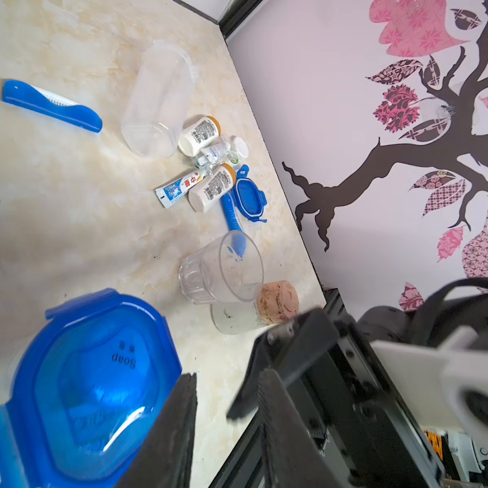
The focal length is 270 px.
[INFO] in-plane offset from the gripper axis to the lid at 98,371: Left: 0.064 meters, down: 0.032 meters.
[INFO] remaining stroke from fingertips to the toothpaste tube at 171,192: 0.322 meters.
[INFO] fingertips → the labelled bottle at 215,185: 0.381 meters.
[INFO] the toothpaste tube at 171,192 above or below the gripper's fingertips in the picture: Above.
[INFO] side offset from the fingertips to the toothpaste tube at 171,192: Left: 0.079 meters.
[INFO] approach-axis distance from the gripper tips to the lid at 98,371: 0.031 meters.
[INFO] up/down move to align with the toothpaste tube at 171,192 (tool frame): Down: 0.042 meters.
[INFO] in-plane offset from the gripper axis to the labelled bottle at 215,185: Left: 0.017 meters, down: 0.050 meters.
